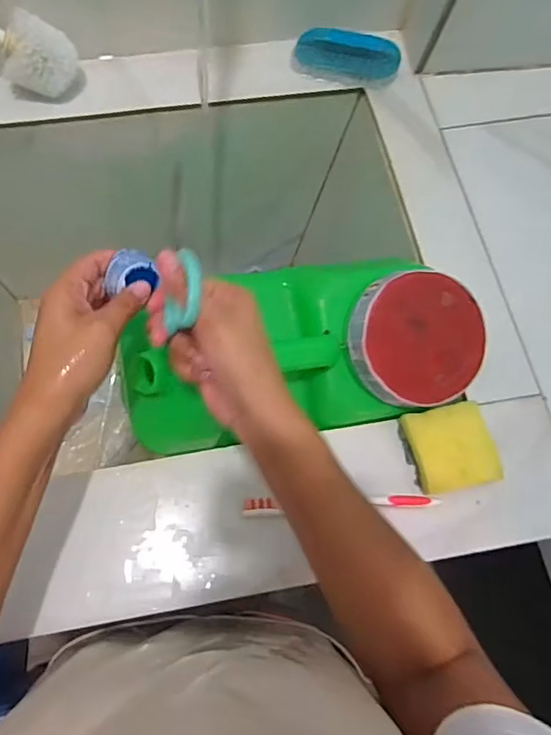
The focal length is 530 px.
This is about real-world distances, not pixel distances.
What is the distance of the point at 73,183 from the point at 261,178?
266 mm

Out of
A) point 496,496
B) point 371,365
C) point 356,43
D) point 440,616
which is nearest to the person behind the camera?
point 440,616

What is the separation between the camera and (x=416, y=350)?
18.87 inches

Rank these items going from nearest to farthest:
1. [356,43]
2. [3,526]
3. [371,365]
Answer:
[3,526] → [371,365] → [356,43]

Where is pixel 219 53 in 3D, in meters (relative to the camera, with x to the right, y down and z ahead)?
(-0.070, -0.374, 0.619)

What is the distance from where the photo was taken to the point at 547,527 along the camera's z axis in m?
0.52

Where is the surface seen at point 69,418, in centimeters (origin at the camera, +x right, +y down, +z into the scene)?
(-13.2, 3.1, 32.5)

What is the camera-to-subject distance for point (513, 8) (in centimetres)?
59.4

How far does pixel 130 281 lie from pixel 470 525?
14.74 inches

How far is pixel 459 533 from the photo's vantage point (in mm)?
513

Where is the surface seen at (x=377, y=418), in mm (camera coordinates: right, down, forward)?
(91, 46, 515)

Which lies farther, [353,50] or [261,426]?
[353,50]

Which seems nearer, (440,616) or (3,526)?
(3,526)

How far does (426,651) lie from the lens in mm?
344

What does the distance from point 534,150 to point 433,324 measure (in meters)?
0.34

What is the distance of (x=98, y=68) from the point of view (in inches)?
23.62

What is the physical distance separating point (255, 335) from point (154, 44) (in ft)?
1.50

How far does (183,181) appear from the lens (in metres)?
0.72

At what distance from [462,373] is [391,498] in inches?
5.04

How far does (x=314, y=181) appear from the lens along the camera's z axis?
80.9 centimetres

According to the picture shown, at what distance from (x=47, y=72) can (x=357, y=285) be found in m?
0.41

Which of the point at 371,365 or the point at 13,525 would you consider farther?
the point at 371,365

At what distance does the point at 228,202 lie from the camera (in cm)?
78.9
